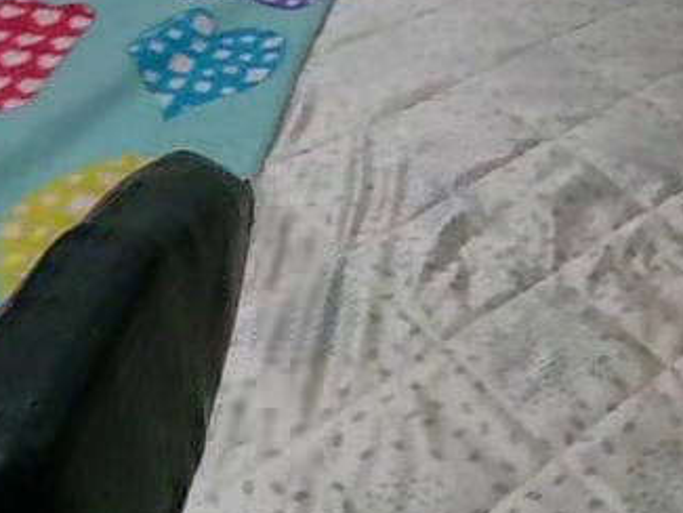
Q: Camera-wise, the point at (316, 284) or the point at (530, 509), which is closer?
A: The point at (530, 509)
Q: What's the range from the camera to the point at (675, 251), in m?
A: Around 0.558 meters
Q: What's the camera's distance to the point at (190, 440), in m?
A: Around 0.088 meters
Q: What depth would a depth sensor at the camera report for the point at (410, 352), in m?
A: Around 0.514 meters
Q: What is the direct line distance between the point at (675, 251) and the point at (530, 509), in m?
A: Around 0.214 meters
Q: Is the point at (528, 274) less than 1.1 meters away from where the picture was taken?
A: Yes
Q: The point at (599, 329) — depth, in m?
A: Around 0.521 meters
